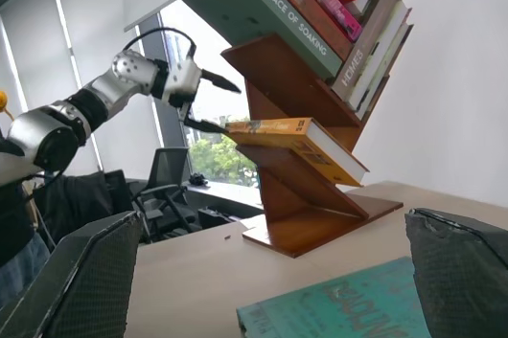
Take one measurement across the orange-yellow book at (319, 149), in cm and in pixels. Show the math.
Physical size: about 18.8 cm
Edges: (251, 121), (366, 168)
Size in the image = sqrt((366 - 251)^2 + (168 - 121)^2) = 124 px
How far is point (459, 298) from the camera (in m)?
0.08
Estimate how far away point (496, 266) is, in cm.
6.7
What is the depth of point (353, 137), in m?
0.65
